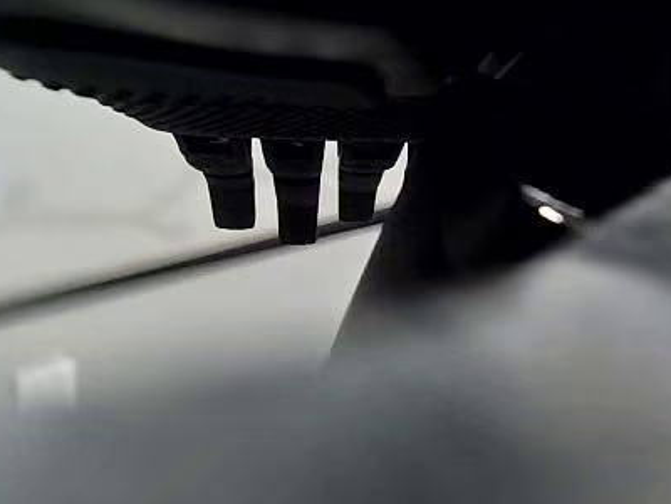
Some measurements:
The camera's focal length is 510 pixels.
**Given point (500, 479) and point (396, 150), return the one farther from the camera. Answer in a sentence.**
Looking at point (500, 479) and point (396, 150), the one further back is point (396, 150).

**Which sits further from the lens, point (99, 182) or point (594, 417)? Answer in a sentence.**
Looking at point (594, 417) and point (99, 182), the one further back is point (99, 182).

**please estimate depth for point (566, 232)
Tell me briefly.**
The camera's distance to point (566, 232) comes out to 0.077 m.

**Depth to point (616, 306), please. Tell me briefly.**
Measured from the camera, point (616, 306) is 0.074 m away.

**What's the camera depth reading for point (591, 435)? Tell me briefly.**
Measured from the camera, point (591, 435) is 0.077 m away.

